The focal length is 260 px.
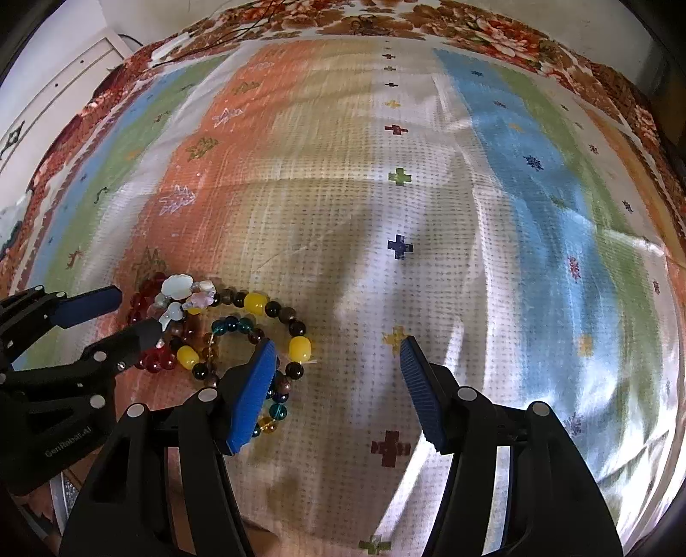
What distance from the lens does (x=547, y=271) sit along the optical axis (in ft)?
0.457

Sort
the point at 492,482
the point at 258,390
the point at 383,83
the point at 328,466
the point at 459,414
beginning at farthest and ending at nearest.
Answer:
the point at 383,83 > the point at 328,466 > the point at 258,390 > the point at 459,414 > the point at 492,482

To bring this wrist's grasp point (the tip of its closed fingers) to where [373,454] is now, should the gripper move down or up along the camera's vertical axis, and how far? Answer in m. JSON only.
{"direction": "down", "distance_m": 0.050}

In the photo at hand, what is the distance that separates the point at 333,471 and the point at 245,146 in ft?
0.836

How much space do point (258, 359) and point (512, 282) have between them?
14.8cm

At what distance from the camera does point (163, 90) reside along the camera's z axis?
315mm

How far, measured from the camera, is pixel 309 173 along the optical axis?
0.600 feet

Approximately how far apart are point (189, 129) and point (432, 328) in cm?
32.5

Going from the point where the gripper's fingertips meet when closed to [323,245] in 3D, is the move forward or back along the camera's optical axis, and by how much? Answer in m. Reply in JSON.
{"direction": "forward", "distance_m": 0.031}

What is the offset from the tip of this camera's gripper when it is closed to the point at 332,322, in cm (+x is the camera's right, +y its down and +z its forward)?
(-0.6, -1.4, 1.1)

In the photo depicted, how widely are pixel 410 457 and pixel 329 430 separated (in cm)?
4.4

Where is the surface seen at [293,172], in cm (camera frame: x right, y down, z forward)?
(-3.7, -8.2, 18.5)

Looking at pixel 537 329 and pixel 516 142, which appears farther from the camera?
pixel 516 142

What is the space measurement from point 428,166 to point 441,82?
0.619 ft

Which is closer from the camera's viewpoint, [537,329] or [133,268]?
[537,329]

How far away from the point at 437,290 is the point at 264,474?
0.141 meters

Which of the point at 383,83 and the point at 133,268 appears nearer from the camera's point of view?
the point at 133,268

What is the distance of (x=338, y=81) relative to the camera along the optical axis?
0.248m

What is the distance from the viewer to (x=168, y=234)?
0.177 m

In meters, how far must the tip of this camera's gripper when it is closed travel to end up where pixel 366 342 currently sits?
0.013

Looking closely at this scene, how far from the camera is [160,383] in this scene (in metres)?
0.130

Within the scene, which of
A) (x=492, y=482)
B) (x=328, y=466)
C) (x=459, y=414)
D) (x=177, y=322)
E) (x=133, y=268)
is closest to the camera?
(x=492, y=482)

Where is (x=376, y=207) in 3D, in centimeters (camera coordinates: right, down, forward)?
(2.2, -4.8, 16.6)

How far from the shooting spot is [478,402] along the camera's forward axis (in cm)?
6.9

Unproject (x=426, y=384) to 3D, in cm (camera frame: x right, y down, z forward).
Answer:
(2.9, 3.6, 8.3)

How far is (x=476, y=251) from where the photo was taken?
0.148m

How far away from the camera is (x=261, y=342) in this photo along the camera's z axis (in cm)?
10.8
